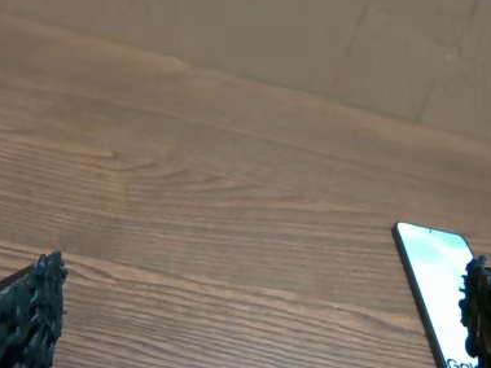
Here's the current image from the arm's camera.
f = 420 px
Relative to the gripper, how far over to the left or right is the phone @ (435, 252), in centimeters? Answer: right by 15.4 cm
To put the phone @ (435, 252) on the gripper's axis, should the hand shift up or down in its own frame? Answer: down
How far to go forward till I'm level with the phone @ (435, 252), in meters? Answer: 0.228 m
